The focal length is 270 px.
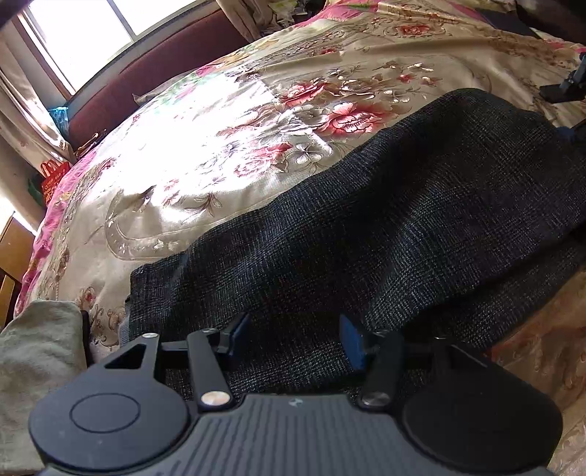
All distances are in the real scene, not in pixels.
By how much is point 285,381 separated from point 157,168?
43.1 cm

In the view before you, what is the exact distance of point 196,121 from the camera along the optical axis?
0.51 meters

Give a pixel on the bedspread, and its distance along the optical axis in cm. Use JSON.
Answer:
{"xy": [227, 147], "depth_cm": 37.2}

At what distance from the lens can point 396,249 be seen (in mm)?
159

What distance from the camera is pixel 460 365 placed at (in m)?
0.07

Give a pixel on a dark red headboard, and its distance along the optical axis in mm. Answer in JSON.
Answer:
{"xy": [154, 76], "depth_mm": 1506}

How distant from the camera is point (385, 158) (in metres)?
0.18

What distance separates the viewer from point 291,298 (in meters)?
0.17

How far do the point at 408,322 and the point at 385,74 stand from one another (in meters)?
0.42

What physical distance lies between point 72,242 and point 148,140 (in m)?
0.32

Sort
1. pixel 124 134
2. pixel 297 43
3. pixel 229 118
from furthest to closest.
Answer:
1. pixel 124 134
2. pixel 297 43
3. pixel 229 118

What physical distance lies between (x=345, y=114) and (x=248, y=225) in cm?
22.9

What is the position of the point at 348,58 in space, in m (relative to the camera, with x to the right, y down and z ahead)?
(0.116, -0.424, 0.470)

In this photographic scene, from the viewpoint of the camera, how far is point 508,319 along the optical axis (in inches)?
4.42

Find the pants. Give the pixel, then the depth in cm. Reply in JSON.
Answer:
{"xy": [384, 234], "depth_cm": 16.9}

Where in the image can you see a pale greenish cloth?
[32, 361]

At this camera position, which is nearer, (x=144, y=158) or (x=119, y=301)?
(x=119, y=301)

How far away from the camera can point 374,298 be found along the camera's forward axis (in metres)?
0.15

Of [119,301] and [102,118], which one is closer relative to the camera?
[119,301]

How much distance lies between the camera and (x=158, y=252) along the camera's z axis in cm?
28.3

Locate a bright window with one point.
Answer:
[73, 32]

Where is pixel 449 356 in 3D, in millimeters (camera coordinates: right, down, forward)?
(53, 34, 77)
